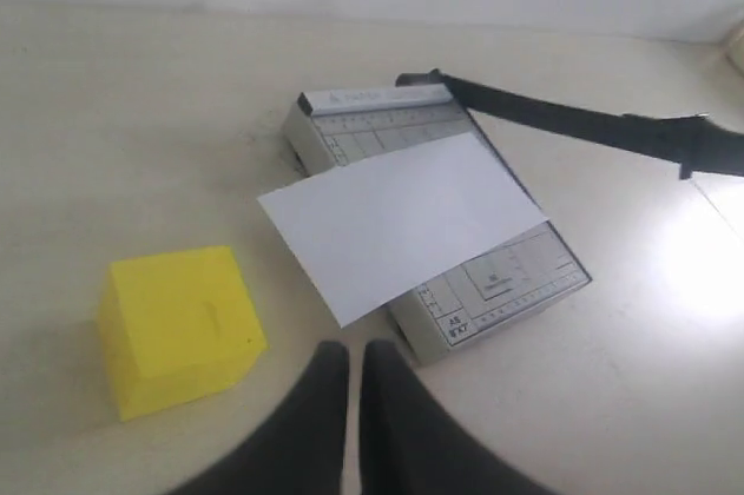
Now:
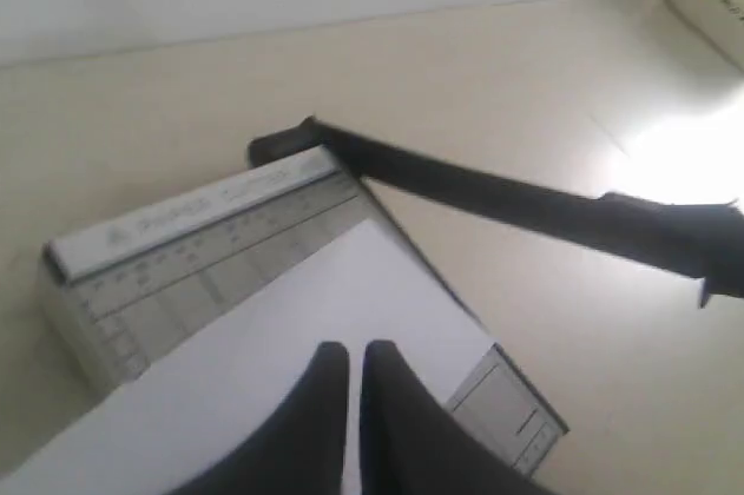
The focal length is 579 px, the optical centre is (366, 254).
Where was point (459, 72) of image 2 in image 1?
[540, 71]
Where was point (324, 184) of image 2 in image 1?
[444, 107]
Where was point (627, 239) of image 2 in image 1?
[635, 135]
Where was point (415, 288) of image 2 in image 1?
[496, 176]
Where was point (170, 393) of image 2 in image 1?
[356, 182]
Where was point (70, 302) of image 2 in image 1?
[311, 124]
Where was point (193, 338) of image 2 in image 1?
[368, 161]
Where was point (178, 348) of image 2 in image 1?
[360, 163]
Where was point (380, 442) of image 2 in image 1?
on the gripper
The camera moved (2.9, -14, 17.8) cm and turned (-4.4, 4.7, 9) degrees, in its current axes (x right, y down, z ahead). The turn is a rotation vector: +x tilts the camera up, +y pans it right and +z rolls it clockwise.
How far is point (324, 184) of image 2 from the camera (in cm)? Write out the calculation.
Match in image 1: (444, 107)
Lens distortion: small
With the camera's turn undone = (444, 107) rotated by (4.4, -4.7, -9) degrees = (370, 53)
Shift in y = 53 − 184 = -131 px
Pixels from centre = 53 − 254 = -201 px
Depth = (focal length × move down − pixels from centre × move ahead) ÷ shift = (579 × (-14) − (-201) × 17.8) ÷ (-131) = (-8106 − (-3577.8)) ÷ (-131) = -4528.2 ÷ (-131) = 34.6 cm
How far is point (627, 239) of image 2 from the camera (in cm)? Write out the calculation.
Match in image 1: (635, 135)
Lens distortion: small
With the camera's turn undone = (635, 135) rotated by (4.4, -4.7, -9) degrees = (560, 56)
Shift in y = 56 − 239 = -183 px
Pixels from centre = 56 − 254 = -198 px
Depth = (focal length × move down − pixels from centre × move ahead) ÷ shift = (579 × (-14) − (-198) × 17.8) ÷ (-183) = (-8106 − (-3524.4)) ÷ (-183) = -4581.6 ÷ (-183) = 25.0 cm
